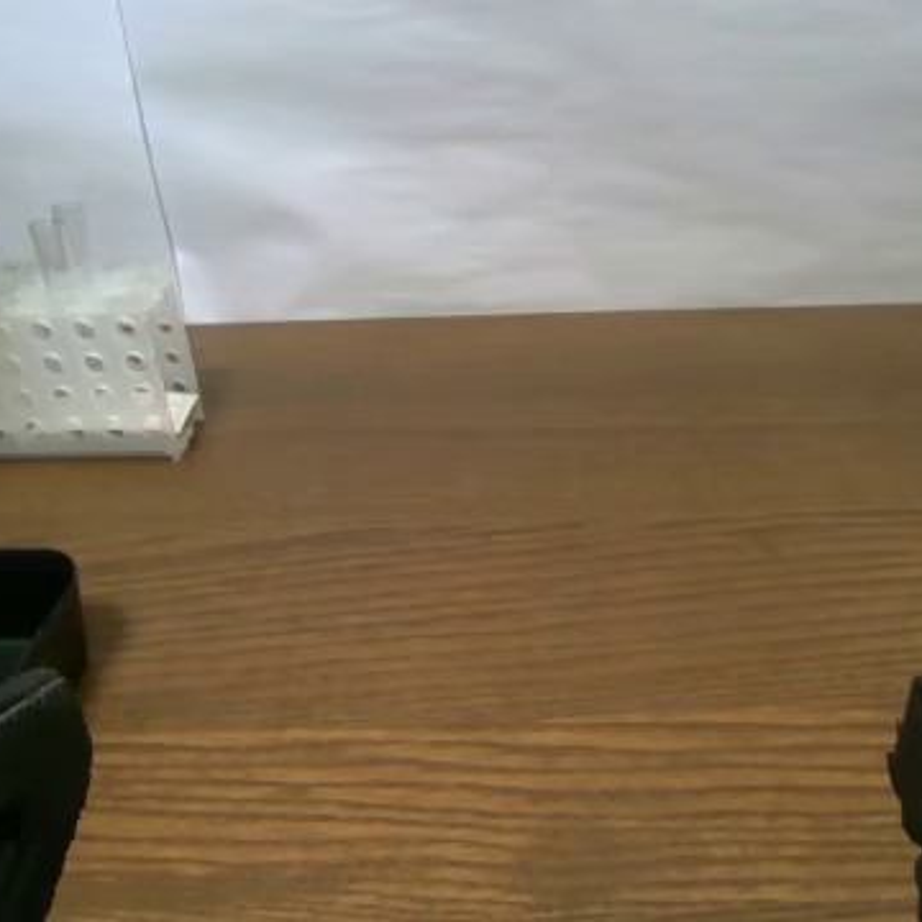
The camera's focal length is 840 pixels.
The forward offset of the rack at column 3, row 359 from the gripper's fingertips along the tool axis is 31 cm.
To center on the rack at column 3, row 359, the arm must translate left.
